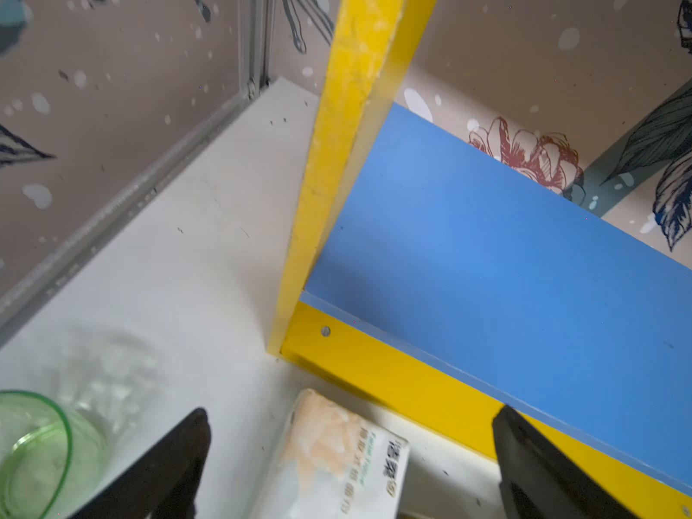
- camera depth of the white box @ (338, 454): 0.203 metres
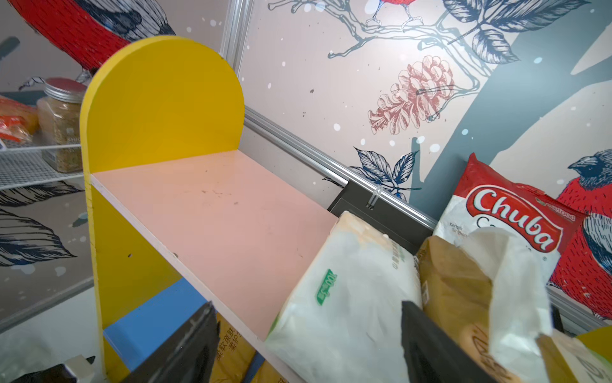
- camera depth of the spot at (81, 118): 0.182 metres
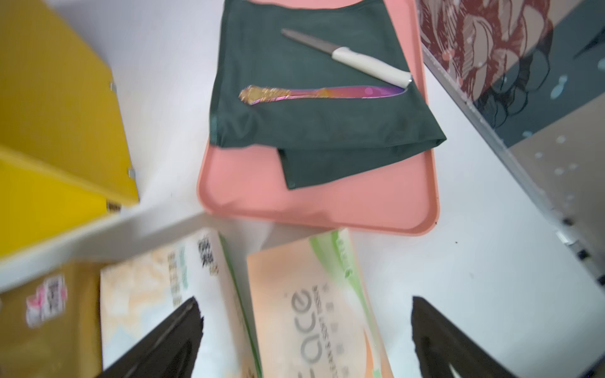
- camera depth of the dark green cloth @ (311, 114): 0.268 metres
